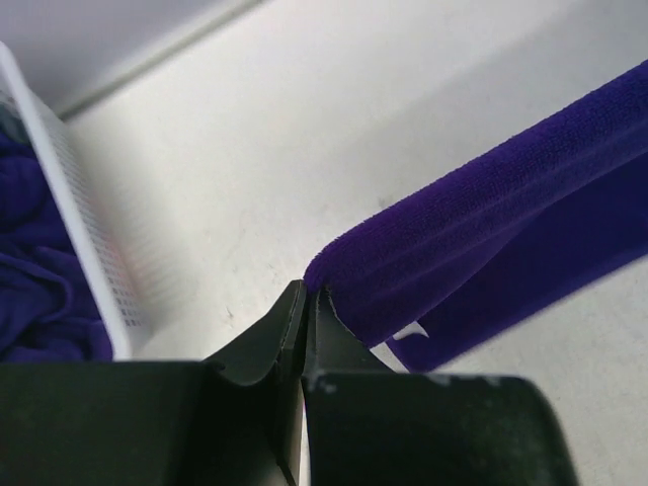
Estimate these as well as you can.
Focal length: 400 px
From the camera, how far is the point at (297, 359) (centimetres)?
7.9 centimetres

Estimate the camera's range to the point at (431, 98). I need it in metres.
0.398 metres

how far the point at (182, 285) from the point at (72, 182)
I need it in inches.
5.5 inches

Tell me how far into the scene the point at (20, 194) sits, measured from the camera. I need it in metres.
0.359 metres

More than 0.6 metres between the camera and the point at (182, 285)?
nope

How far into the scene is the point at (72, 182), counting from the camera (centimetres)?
35.7 centimetres

